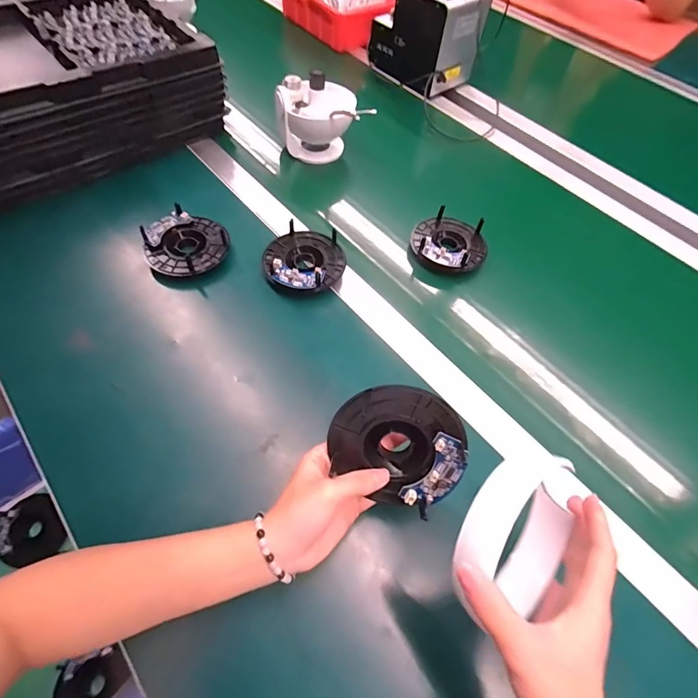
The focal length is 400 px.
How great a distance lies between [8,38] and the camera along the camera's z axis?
0.586 meters

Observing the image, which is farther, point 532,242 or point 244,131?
point 532,242

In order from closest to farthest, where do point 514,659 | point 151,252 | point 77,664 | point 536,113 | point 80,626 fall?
point 514,659, point 80,626, point 151,252, point 77,664, point 536,113

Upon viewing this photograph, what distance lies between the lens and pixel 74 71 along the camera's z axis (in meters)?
0.490

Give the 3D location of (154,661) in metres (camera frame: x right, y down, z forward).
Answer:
(-0.144, 0.231, 0.295)

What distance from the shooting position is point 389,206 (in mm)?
1038

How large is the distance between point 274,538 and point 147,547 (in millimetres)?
104

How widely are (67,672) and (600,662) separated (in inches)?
26.61

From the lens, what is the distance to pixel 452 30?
0.679m

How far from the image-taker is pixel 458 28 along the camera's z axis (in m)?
0.686

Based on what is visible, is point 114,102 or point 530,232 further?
point 530,232

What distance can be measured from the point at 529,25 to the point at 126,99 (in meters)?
1.117

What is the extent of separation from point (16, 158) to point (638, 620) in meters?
0.839

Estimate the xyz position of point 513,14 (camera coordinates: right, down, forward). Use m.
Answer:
(0.442, -0.896, 1.070)

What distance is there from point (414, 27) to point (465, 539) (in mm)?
833

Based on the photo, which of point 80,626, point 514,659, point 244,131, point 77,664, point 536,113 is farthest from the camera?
point 536,113

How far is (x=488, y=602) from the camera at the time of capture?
21.5cm

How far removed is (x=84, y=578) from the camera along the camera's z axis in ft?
0.936

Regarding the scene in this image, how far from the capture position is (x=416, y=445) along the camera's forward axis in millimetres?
304

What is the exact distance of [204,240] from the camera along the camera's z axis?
506 mm

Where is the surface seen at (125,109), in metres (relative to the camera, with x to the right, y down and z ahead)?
(-0.300, -0.323, 0.537)

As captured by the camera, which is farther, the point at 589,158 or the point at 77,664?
the point at 589,158

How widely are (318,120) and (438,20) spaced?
0.989 feet
